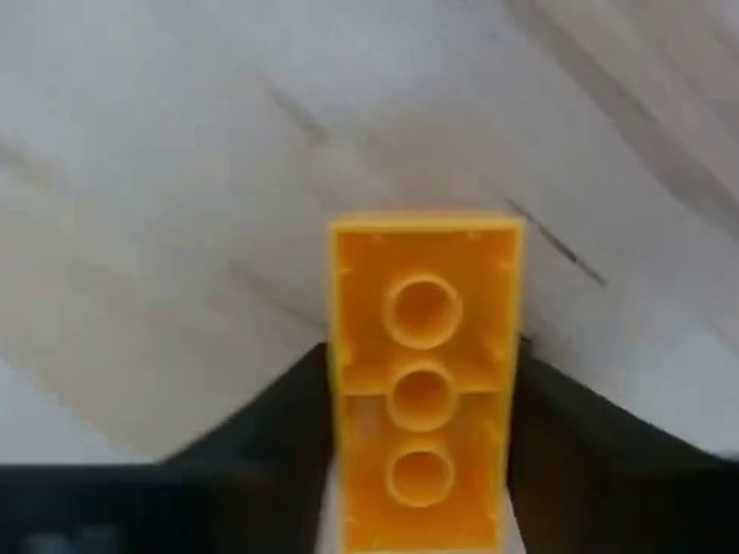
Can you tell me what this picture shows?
An orange toy brick, with its hollow underside and three round tubes showing, sits between two dark gripper fingers above a pale wood-grained surface.
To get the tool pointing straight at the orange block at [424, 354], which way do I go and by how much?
0 mm to the right / 13 mm up.
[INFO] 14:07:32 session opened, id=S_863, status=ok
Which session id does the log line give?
The log line gives the session id S_863.
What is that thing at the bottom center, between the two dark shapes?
An orange toy building brick
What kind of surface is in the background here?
A pale, wood-grained surface
